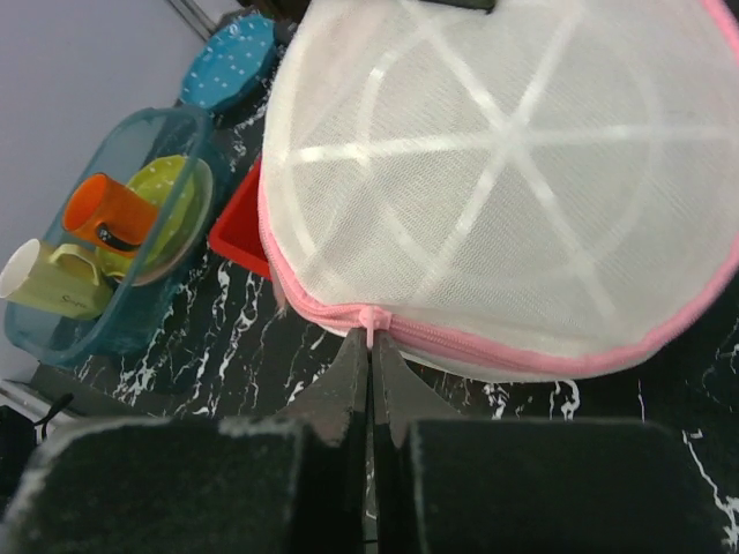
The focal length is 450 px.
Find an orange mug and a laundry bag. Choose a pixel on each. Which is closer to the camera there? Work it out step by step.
Orange mug: pixel (106, 214), depth ≈ 55.0 cm
Laundry bag: pixel (501, 187), depth ≈ 14.1 cm
Depths: 14.1 < 55.0
Closer: laundry bag
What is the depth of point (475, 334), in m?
0.145
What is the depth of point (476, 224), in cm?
14.1
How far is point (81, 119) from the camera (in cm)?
73.8
